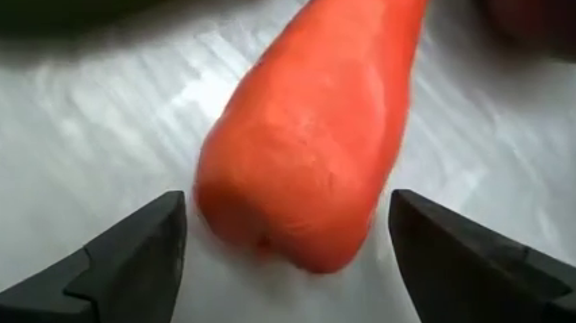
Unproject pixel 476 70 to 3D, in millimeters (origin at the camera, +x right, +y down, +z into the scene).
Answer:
(57, -28, 138)

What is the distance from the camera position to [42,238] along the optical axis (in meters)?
0.103

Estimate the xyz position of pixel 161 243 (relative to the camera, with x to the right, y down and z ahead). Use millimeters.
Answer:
(-25, 16, 83)

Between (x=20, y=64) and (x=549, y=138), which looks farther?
(x=549, y=138)

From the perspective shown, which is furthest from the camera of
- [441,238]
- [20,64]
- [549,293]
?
[20,64]

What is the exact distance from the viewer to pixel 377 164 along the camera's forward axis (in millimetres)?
90

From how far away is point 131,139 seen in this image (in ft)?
0.367

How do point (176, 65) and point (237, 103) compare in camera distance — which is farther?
point (176, 65)

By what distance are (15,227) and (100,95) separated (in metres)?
0.039

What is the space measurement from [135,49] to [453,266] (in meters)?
0.094

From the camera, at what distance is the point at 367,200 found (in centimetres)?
8.9

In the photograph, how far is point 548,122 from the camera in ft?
0.457

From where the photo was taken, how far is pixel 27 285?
0.060m

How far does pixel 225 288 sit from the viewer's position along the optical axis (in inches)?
4.36

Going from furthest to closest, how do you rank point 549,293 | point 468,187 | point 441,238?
point 468,187 > point 441,238 > point 549,293

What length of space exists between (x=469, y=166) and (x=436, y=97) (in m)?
0.022

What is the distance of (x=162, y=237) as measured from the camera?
0.276 ft

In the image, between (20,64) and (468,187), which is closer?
(20,64)

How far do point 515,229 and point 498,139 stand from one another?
0.084ft

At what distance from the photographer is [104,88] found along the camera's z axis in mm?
113

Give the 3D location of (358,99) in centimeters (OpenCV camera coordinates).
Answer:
(1.4, -1.3, 9.0)

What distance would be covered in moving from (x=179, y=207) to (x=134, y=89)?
0.039m

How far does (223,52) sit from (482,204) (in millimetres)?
84
